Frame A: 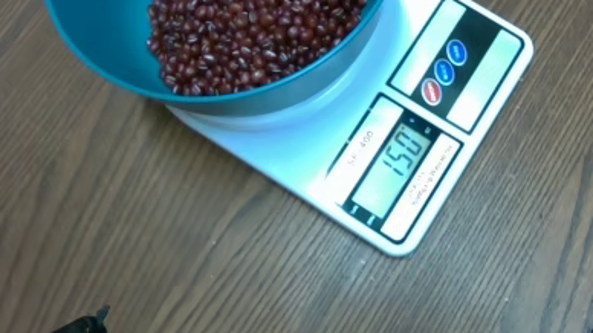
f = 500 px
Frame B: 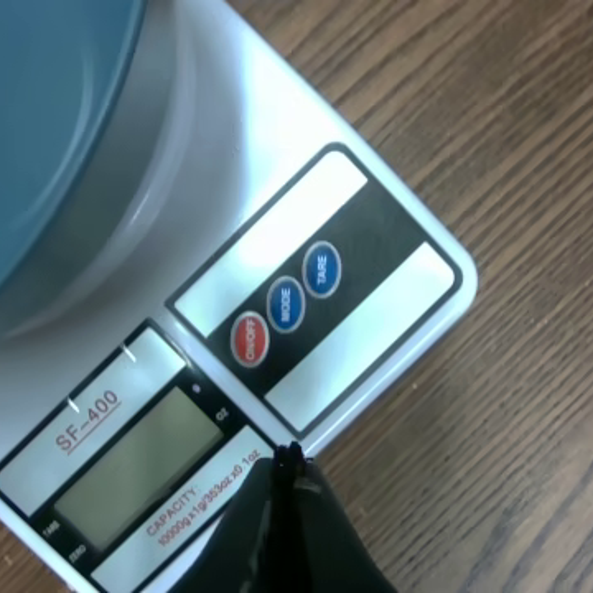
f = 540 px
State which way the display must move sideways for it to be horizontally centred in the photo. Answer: right
